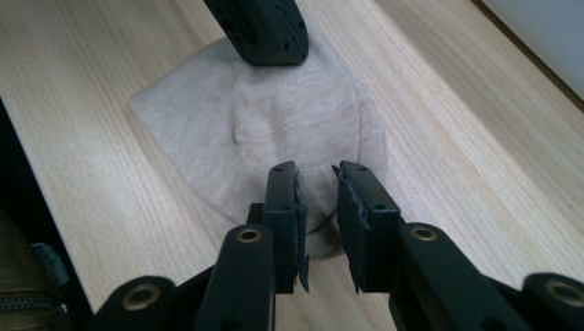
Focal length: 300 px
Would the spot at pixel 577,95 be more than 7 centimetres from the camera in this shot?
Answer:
Yes.
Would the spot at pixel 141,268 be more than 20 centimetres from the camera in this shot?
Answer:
No.
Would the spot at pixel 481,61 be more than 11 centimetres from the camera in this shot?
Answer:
Yes.
